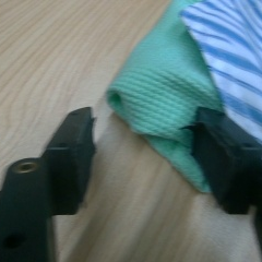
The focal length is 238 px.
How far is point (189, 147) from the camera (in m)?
0.100
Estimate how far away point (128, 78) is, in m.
0.093
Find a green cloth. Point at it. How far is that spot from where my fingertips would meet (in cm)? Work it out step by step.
Where the fingertips would meet: pixel (148, 135), depth ≈ 11.2 cm
Green cloth: pixel (158, 104), depth ≈ 10.2 cm
Forward = object depth − fingertip depth = 10.2 − 11.2 = -1.0 cm
Right of the fingertips ≈ 0.3 cm
Down from the fingertips ≈ -1.4 cm
Total distance = √(forward² + right² + down²) = √((-1.0)² + 0.3² + (-1.4)²) = 1.7 cm
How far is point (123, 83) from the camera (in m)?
0.093
